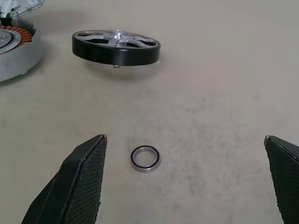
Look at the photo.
Which is farther from the spot the photo was taken from, point (277, 161) or point (244, 119)? Tell me briefly. Of point (277, 161) and point (244, 119), the more remote from the camera is point (244, 119).
the depth at point (34, 64)? Tell me briefly. Point (34, 64) appears at a camera distance of 232 mm.
What's the depth of the rotor at pixel (116, 47) in this frame? Tell me briefly. In camera coordinates, the rotor at pixel (116, 47) has a depth of 198 mm.
What's the range from the camera to point (223, 221)? Tell me briefly. From the lens, point (223, 221) is about 126 mm away.
whats closer to the camera point (190, 145) or point (235, 198)
Tell me briefly. Looking at point (190, 145) and point (235, 198), what sits nearer the lens is point (235, 198).
